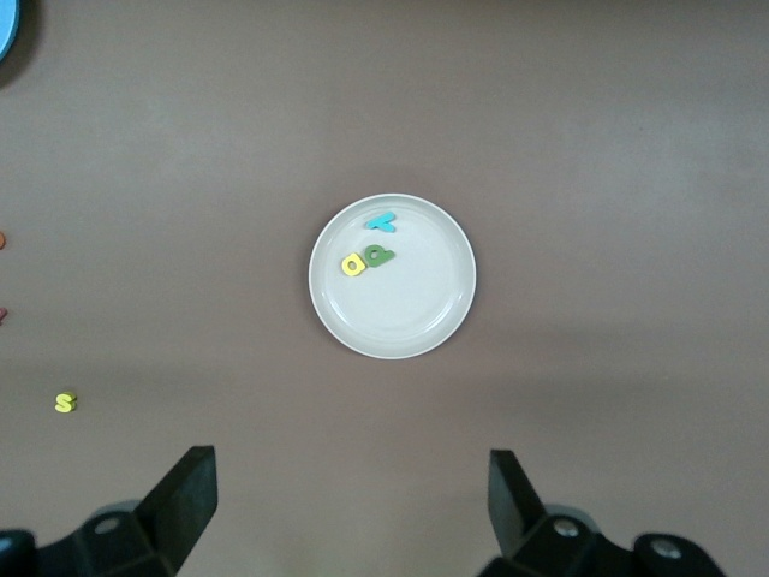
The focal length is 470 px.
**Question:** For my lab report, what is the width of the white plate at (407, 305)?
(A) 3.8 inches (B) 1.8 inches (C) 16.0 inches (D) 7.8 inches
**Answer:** (D)

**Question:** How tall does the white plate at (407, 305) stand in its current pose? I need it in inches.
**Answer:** 0.7 inches

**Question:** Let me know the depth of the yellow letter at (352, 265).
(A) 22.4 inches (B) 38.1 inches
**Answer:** (A)

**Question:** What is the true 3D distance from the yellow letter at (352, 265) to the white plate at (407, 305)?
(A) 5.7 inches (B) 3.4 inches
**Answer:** (B)

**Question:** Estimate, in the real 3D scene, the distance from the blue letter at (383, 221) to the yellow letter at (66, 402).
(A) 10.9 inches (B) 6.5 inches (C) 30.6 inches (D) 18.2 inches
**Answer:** (D)

